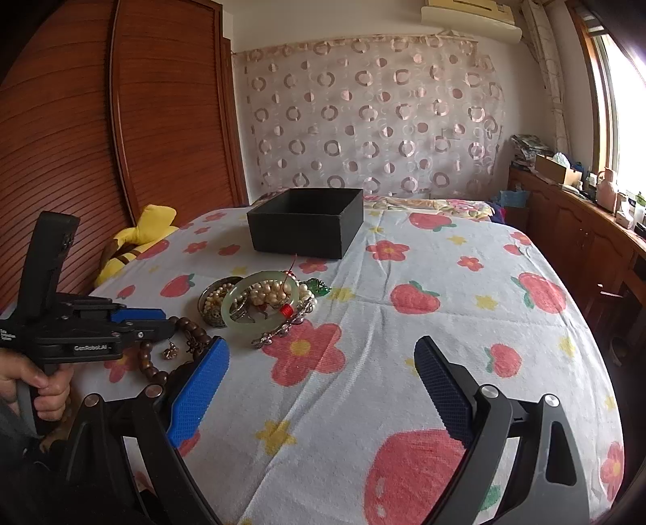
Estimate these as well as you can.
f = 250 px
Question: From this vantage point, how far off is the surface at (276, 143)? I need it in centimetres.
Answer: 204 cm.

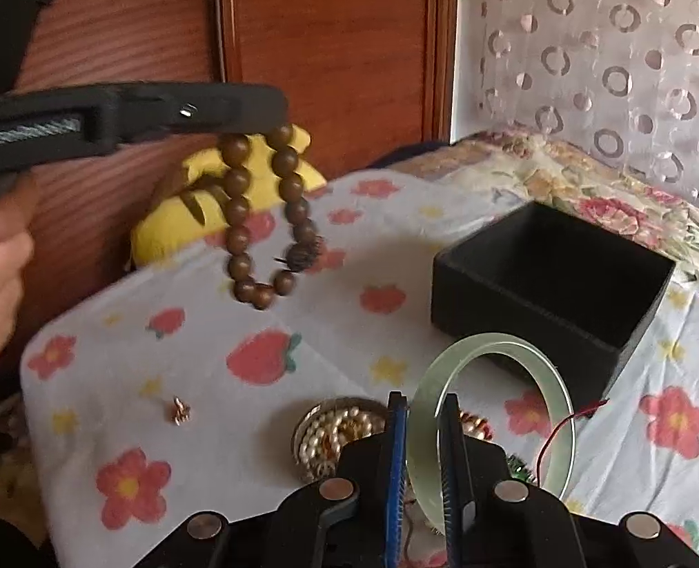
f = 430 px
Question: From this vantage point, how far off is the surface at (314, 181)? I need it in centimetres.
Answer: 78 cm.

